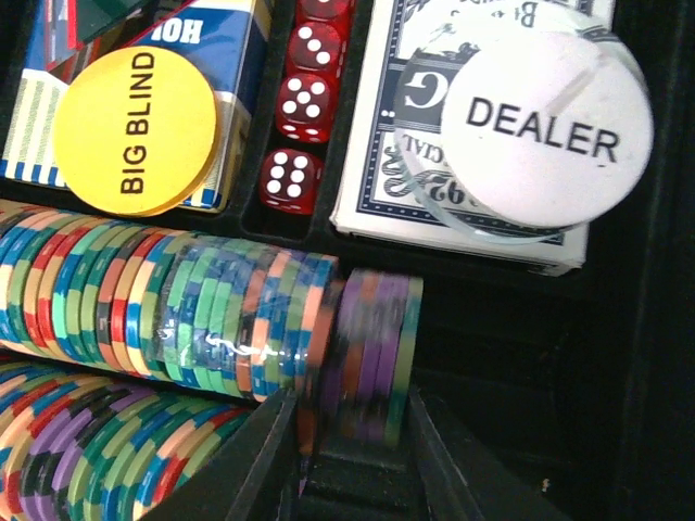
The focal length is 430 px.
(1) To back away from the yellow BIG BLIND button located at (x=136, y=118), should the gripper move toward the right or left side of the image?
Solution: Right.
(2) Which side of the white DEALER button located at (x=548, y=127), right or left in the camera view, faces away from the yellow BIG BLIND button located at (x=136, y=118)?
Solution: Right.
